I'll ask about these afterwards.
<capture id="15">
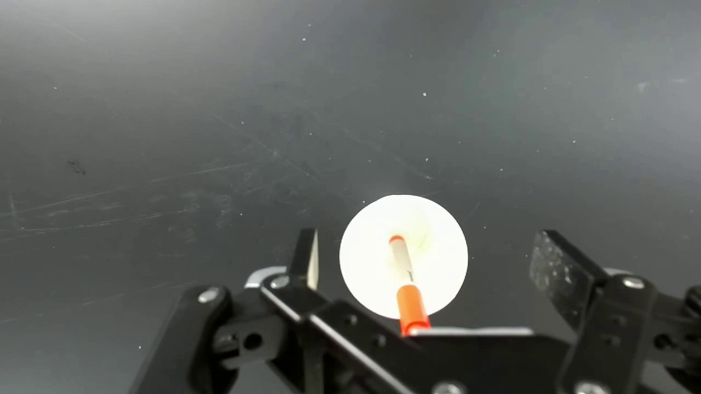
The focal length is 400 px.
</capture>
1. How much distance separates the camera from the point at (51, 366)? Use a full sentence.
The camera is separated from the point at (51, 366) by 43.0 cm.
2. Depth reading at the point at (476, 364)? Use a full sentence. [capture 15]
The z-distance from the camera to the point at (476, 364) is 8.6 cm.
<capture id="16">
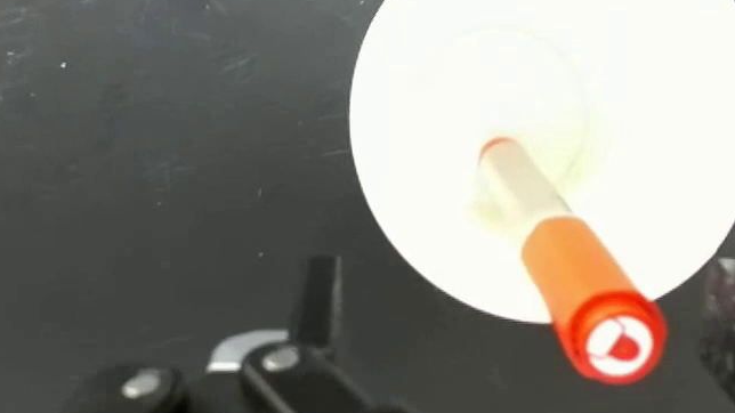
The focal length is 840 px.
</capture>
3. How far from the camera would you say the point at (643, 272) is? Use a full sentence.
The camera is separated from the point at (643, 272) by 19.9 cm.
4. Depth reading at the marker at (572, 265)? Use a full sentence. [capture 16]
The marker at (572, 265) has a depth from the camera of 16.6 cm.
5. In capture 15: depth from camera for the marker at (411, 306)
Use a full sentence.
The z-distance from the camera to the marker at (411, 306) is 26.9 cm.
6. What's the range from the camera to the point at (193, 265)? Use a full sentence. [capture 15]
Seen from the camera, the point at (193, 265) lies at a depth of 40.4 cm.
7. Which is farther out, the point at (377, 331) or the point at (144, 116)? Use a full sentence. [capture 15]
When the point at (377, 331) and the point at (144, 116) are compared by camera distance, the farther is the point at (144, 116).
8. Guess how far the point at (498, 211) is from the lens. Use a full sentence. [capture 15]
Measured from the camera, the point at (498, 211) is 38.4 cm away.
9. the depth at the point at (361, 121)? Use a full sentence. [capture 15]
The point at (361, 121) lies at roughly 37.7 cm from the camera.
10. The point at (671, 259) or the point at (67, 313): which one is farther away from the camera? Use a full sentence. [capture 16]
Ranking the point at (671, 259) and the point at (67, 313) by depth, the farther comes out as the point at (67, 313).
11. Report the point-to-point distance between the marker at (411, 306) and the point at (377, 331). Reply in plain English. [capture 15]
Straight-line distance, the marker at (411, 306) to the point at (377, 331): 18.9 cm.
